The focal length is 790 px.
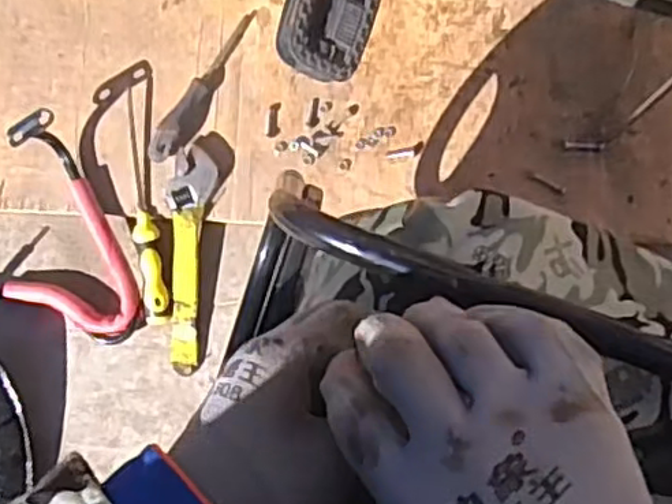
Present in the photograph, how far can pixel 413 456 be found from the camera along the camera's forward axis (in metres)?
0.287

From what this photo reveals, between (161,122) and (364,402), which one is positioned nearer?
(364,402)

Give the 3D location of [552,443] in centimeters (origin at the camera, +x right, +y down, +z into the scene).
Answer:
(7.4, 6.6, 27.9)

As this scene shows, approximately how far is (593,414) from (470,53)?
62.0 cm

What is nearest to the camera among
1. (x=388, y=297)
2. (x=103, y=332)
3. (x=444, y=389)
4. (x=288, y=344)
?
(x=444, y=389)

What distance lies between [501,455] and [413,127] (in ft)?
1.976

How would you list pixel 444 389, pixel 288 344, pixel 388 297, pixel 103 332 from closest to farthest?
pixel 444 389, pixel 288 344, pixel 388 297, pixel 103 332

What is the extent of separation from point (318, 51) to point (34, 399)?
0.485m

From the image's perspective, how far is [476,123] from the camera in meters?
0.841

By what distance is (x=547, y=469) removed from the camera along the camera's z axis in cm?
27.7

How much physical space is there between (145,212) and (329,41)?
0.296m

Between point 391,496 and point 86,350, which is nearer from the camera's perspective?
point 391,496

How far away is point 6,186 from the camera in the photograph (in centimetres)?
84.9

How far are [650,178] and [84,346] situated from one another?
617 millimetres

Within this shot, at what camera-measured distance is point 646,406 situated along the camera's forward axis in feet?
1.263

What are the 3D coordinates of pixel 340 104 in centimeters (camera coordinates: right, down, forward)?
(0.4, -15.6, 84.5)

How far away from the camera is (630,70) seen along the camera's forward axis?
83.3 cm

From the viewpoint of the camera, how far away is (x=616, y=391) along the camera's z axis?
390mm

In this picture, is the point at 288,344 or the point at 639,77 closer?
the point at 288,344

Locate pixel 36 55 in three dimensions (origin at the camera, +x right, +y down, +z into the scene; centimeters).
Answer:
(-33.1, -21.7, 86.0)

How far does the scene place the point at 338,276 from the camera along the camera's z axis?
44.9 cm

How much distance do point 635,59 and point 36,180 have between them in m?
0.640

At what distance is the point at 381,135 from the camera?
33.18 inches
